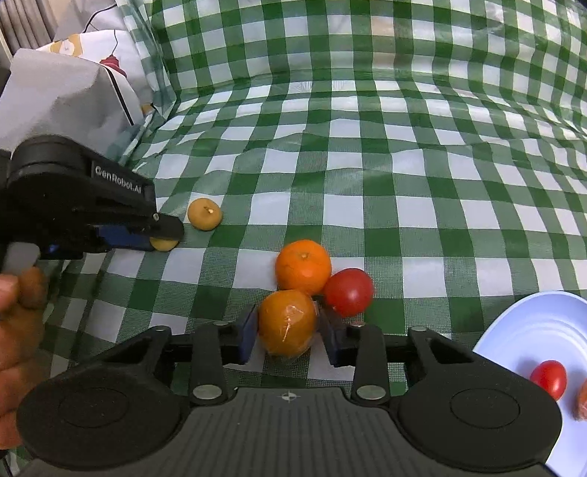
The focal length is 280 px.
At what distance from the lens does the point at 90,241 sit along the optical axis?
15.7cm

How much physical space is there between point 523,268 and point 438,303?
8.7 cm

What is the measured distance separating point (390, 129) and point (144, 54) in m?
0.354

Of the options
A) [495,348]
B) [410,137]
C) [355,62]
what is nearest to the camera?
[495,348]

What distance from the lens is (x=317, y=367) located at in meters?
0.155

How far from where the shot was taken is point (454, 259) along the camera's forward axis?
183 mm

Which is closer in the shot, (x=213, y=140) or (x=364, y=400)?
(x=364, y=400)

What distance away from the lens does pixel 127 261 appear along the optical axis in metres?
0.212

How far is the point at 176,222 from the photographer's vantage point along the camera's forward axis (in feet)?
0.647

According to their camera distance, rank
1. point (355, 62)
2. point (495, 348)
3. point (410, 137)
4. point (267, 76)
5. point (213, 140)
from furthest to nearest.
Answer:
point (267, 76), point (355, 62), point (213, 140), point (410, 137), point (495, 348)

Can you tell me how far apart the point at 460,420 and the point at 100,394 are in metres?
0.079

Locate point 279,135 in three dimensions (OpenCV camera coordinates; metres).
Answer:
(-0.016, -0.113, 0.290)

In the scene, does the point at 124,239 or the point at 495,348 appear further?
the point at 124,239

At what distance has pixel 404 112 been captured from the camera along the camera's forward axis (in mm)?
290

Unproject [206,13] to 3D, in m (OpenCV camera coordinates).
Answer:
(-0.125, -0.329, 0.292)

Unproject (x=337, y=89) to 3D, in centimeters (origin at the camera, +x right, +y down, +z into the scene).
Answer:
(6.0, -20.3, 33.7)

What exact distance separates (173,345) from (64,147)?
0.275 feet

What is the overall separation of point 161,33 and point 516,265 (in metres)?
0.526

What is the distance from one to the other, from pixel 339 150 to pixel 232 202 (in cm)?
11.5

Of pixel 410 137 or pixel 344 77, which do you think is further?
pixel 344 77

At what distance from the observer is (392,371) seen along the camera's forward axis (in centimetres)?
14.0

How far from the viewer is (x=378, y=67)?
0.337 metres

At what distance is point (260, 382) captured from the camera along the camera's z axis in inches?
6.01
